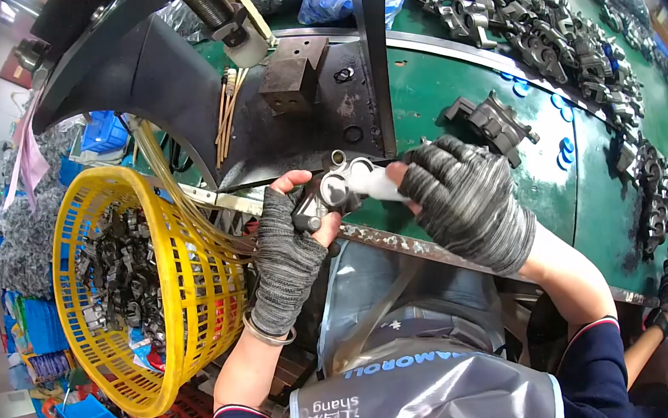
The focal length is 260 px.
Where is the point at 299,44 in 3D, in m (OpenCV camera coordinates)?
(-0.052, -0.256, 0.344)

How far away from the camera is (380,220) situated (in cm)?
30.2

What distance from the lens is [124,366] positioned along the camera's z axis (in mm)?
399

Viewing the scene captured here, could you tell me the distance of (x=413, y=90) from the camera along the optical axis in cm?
32.3

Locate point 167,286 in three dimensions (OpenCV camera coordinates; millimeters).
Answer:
(-212, 96, 271)

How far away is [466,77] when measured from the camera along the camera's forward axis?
30.8 centimetres

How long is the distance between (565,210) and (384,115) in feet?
0.920

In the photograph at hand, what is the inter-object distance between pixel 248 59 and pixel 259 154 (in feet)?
0.491

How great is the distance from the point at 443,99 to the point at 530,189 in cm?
16.7

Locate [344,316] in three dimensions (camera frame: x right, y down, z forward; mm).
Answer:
(18, 184, 422)

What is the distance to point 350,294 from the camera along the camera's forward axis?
0.444 m

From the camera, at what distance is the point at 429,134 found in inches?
12.21

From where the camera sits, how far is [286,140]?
1.092ft

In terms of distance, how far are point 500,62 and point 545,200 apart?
0.717 ft

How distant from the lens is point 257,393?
237 mm

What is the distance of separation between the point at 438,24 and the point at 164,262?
0.539 metres

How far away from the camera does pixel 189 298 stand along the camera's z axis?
33.3cm

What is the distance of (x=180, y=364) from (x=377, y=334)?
281mm
